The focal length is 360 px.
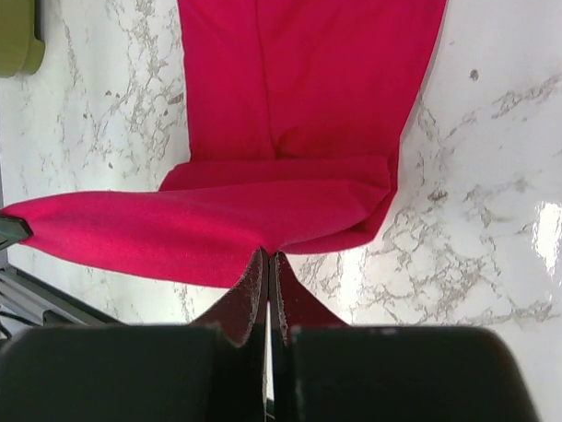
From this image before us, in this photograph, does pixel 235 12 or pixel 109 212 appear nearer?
pixel 109 212

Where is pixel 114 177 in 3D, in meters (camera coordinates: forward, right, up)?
(0.465, -0.217, 0.044)

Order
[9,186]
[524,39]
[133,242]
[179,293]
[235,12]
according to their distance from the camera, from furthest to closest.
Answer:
[9,186] > [179,293] > [235,12] > [524,39] > [133,242]

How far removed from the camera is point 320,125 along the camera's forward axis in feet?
0.96

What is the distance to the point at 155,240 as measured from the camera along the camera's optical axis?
18.7 cm

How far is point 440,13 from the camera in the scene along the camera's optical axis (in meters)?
0.24

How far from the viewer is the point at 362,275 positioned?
0.974 ft

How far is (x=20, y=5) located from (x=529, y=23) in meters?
0.59

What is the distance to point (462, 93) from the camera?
0.24 meters

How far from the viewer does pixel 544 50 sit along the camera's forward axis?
8.54 inches

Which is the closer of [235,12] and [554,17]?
[554,17]

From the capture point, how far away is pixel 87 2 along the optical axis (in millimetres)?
451

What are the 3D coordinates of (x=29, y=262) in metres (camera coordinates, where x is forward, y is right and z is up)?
(0.639, -0.457, -0.093)

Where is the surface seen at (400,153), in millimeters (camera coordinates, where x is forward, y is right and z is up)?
(269, 89, 43)

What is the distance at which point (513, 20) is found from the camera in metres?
0.22

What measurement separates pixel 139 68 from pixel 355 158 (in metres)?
0.29

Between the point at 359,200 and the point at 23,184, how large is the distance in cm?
61.9

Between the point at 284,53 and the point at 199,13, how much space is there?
10.9cm

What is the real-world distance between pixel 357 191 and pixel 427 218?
0.06 m

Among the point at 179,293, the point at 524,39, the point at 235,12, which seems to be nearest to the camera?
the point at 524,39

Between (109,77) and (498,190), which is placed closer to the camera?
(498,190)

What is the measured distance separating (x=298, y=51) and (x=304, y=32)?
14mm

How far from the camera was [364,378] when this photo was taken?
31 mm
